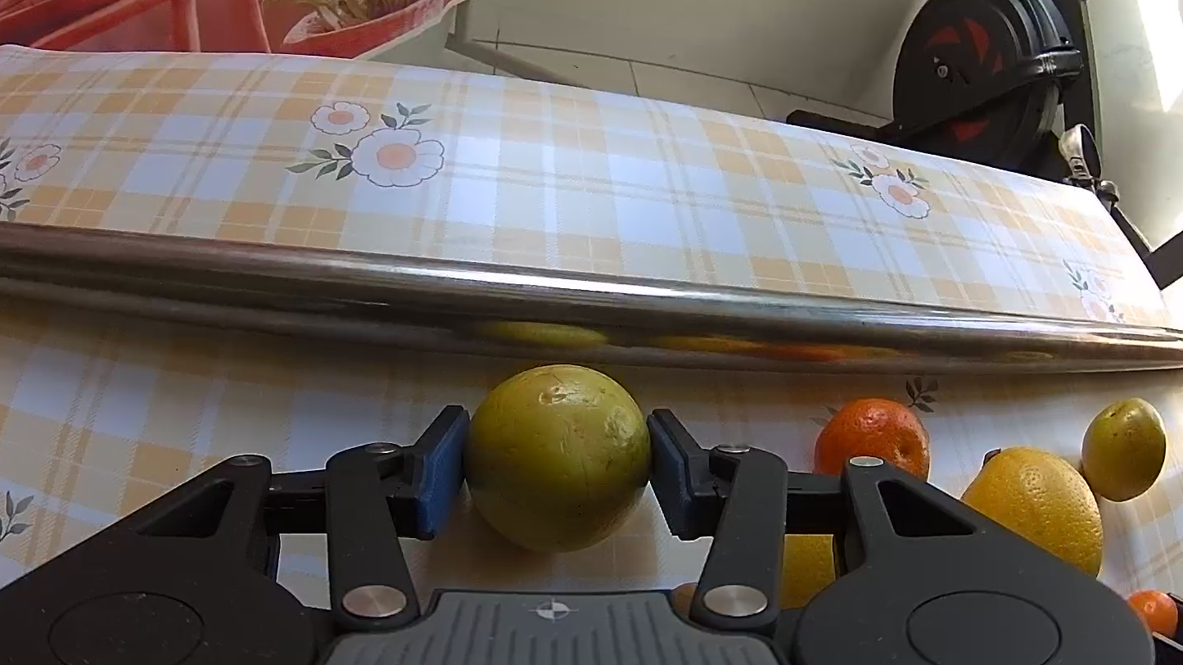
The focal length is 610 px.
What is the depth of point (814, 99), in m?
1.375
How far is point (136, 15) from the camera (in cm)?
43.9
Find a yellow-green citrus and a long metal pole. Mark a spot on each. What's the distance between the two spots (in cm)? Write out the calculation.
Yellow-green citrus: pixel (557, 454), depth ≈ 12.3 cm
Long metal pole: pixel (566, 302), depth ≈ 17.9 cm
Offset in the image plane ≈ 3.0 cm
Depth offset = 17.9 - 12.3 = 5.6 cm
Distance = √(offset in the image plane² + depth offset²) = √(3.0² + 5.6²) = 6.4 cm
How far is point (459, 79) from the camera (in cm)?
30.3
